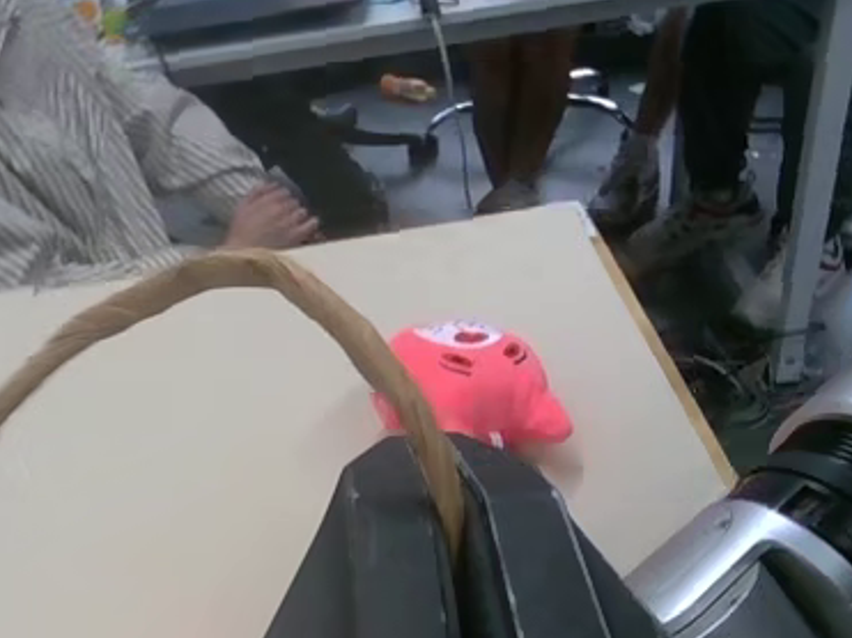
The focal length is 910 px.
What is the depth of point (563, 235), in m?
0.644
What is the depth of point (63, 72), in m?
1.031
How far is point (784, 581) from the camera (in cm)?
23.8
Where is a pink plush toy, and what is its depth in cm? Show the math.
Position in the image: (481, 379)
Opposite edges: (447, 324), (521, 443)
Size in pixels = sqrt((521 - 447)**2 + (443 - 324)**2) = 140 px
True size ~ 7.1 cm
Depth = focal length * true size / size in pixels = 910 * 7.1 / 140 = 46.1 cm
